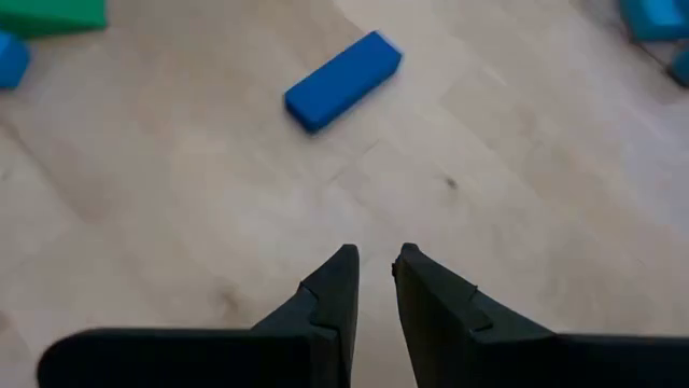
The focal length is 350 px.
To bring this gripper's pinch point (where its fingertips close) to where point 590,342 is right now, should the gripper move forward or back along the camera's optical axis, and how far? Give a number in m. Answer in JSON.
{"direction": "back", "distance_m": 0.074}

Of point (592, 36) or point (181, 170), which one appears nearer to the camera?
point (181, 170)

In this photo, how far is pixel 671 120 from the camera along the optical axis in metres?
0.229

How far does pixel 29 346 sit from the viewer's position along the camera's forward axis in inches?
5.91

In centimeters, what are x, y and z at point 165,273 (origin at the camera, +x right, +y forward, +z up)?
(-8.7, 16.5, -3.7)

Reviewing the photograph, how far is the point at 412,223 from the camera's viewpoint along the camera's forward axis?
18.7cm

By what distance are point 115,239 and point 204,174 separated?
0.051 metres

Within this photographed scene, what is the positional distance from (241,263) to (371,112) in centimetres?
11.1

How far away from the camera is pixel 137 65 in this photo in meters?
0.199

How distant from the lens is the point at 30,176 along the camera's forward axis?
17.3cm

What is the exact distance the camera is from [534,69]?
0.230m

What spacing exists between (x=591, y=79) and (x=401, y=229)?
173 mm

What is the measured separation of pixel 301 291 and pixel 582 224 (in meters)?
0.192

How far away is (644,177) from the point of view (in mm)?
213

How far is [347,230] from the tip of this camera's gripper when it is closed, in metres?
0.073

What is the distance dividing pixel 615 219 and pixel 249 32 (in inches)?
9.63

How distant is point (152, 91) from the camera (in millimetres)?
195

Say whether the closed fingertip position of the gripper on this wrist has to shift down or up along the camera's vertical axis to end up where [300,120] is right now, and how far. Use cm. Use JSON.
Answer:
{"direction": "up", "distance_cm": 6.0}

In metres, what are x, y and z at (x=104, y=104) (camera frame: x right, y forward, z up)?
(-0.132, 0.189, 0.050)

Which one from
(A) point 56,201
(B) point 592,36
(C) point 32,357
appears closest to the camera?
(C) point 32,357

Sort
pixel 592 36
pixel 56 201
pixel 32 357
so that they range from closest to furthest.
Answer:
1. pixel 32 357
2. pixel 56 201
3. pixel 592 36

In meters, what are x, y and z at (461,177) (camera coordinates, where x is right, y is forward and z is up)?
(0.065, 0.199, 0.010)

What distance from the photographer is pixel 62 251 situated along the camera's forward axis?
6.43 inches

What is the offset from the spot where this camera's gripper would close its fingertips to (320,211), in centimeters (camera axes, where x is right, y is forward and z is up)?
(-2.5, 7.4, 1.0)

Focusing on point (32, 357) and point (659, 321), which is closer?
point (32, 357)

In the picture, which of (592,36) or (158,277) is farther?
(592,36)

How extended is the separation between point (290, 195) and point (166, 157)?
6.8cm
